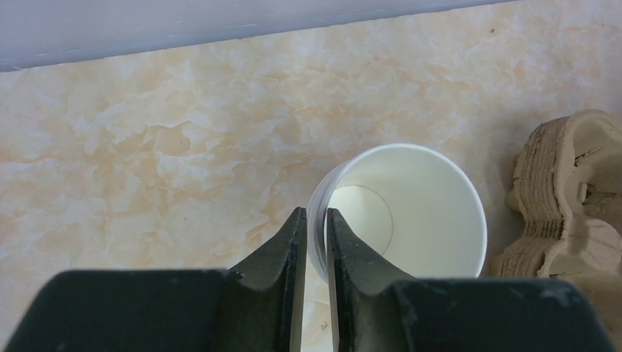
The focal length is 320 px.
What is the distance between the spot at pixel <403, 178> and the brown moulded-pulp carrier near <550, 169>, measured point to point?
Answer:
~14.4 centimeters
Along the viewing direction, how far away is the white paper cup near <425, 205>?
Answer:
That's 18.8 centimeters.
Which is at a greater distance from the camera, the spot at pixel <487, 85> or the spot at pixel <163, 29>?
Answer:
I'd go with the spot at pixel <487, 85>.
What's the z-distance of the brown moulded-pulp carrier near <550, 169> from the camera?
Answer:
It's about 24.7 centimeters away.
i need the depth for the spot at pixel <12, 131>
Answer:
24.1 centimeters from the camera.
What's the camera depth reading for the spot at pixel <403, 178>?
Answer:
Approximately 18.9 centimeters.
